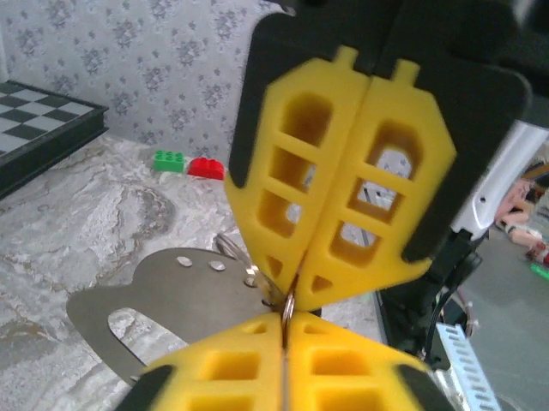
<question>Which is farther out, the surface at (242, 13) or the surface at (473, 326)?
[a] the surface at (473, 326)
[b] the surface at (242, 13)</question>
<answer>b</answer>
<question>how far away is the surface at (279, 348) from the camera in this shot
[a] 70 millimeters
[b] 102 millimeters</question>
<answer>a</answer>
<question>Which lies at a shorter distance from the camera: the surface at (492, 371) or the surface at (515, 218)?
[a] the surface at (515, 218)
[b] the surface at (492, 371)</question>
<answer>b</answer>
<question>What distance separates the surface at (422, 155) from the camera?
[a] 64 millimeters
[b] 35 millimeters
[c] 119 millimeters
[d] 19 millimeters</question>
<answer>a</answer>
